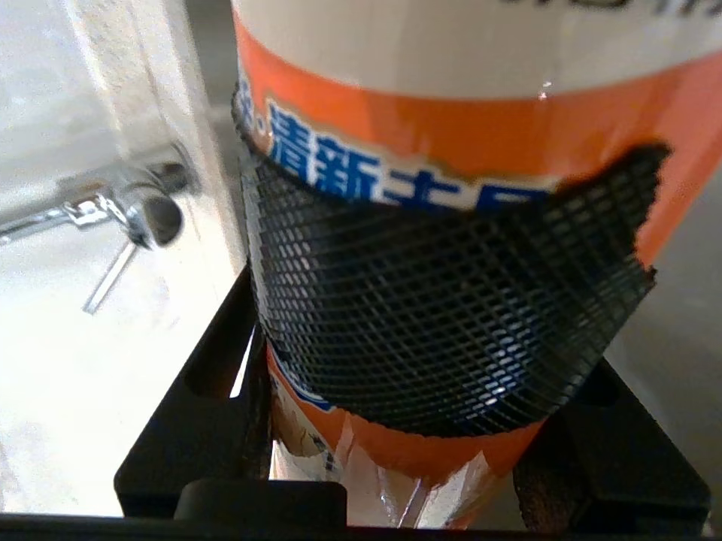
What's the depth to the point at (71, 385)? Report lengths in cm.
I'd say 53.3 cm.
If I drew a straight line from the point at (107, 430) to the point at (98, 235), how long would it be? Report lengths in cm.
They're about 27.4 cm apart.
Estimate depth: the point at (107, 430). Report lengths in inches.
The point at (107, 430) sits about 23.4 in away.
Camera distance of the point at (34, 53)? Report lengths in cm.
Looks like 36.3 cm.
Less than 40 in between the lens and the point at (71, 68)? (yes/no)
yes
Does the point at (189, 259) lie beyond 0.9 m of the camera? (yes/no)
no
